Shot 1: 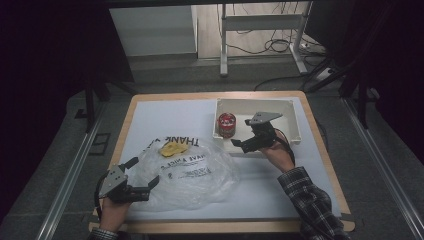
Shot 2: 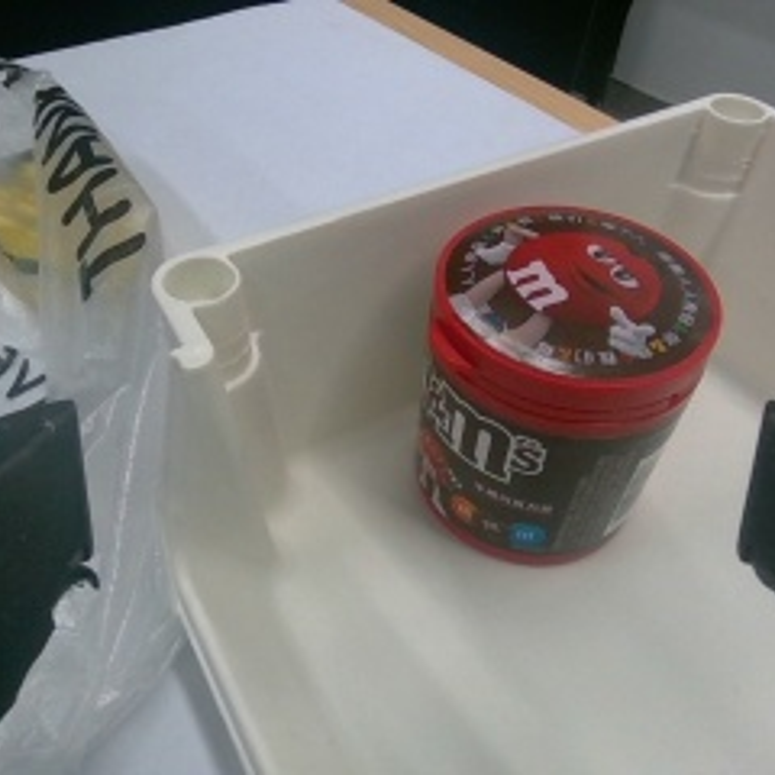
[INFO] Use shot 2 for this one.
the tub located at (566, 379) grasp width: 6 cm
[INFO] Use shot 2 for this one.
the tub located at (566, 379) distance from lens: 14 cm
